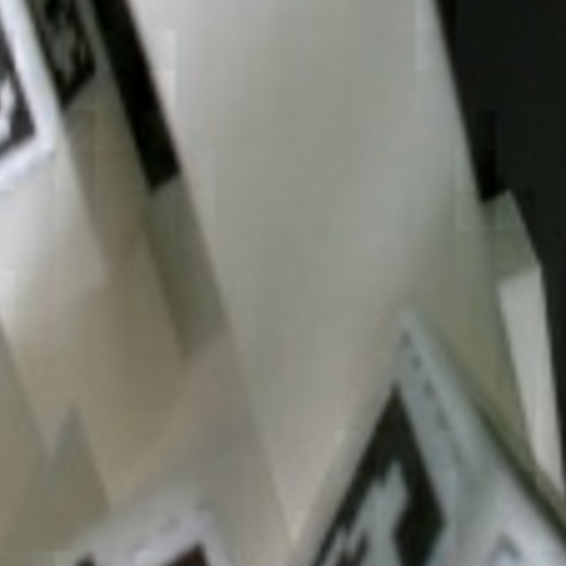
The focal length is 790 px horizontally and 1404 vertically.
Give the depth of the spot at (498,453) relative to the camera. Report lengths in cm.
6.6
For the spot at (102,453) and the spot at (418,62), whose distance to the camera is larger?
spot at (102,453)
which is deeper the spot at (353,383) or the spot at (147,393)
spot at (147,393)
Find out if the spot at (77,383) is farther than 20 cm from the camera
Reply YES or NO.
NO
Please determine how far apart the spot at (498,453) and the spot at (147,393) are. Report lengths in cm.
12.4
